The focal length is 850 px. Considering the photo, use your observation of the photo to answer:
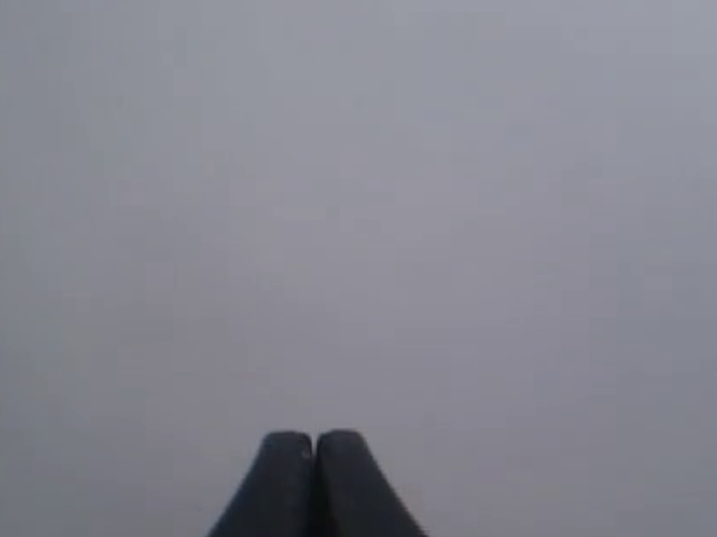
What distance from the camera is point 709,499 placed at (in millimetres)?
603

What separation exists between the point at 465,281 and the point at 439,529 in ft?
0.593

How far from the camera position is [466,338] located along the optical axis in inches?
22.44

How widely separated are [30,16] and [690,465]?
20.40 inches

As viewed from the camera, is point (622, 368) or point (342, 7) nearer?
point (342, 7)

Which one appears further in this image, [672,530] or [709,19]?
[672,530]

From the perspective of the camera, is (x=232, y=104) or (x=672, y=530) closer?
(x=232, y=104)

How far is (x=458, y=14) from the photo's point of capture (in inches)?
20.42

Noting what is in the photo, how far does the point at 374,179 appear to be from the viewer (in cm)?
54.2

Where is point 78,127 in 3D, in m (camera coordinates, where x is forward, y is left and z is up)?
(0.531, 0.177, 0.089)

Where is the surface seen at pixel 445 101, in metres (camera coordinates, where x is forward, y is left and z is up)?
(0.531, -0.054, 0.103)

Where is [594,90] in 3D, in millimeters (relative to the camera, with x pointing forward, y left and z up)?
(531, -144, 109)

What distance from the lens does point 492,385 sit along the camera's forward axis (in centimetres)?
57.9

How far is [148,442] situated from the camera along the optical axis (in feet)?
1.922

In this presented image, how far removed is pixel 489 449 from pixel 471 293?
11.2 centimetres

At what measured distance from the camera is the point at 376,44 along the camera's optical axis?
522 millimetres

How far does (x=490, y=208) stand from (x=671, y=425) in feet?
0.632

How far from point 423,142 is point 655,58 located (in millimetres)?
146

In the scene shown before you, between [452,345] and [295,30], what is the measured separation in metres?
0.227

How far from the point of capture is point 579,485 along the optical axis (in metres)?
0.599

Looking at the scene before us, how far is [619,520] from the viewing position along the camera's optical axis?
60.6 cm
